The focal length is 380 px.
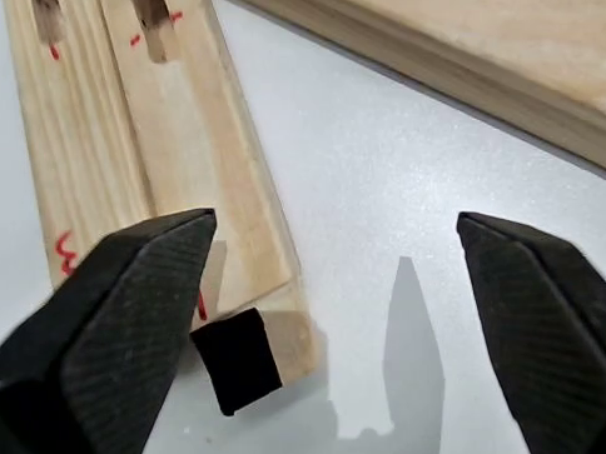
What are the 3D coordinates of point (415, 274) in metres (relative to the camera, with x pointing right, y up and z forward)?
(0.039, -0.017, 0.130)

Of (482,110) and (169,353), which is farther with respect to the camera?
(482,110)

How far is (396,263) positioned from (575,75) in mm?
81

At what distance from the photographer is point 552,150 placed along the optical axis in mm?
129

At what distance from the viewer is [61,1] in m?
0.143

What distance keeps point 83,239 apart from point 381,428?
11.2 cm

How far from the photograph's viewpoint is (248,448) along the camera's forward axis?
0.128 metres

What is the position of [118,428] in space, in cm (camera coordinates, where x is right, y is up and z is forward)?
(-2.9, -3.1, 6.4)

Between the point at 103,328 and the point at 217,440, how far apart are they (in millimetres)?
88

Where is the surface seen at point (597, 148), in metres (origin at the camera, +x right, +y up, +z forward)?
(0.098, 0.026, 0.117)

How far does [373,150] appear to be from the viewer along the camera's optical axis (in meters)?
0.139

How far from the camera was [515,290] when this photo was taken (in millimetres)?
68

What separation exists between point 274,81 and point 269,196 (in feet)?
0.168

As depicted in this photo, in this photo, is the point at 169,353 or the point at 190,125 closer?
the point at 169,353

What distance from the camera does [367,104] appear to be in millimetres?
142

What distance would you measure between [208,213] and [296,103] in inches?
2.69

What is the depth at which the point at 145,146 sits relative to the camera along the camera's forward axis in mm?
130

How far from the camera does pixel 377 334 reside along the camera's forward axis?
129 mm

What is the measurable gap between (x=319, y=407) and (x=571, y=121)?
12.4 cm

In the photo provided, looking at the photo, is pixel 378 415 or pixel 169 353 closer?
pixel 169 353

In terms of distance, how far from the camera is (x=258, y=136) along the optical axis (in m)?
0.145
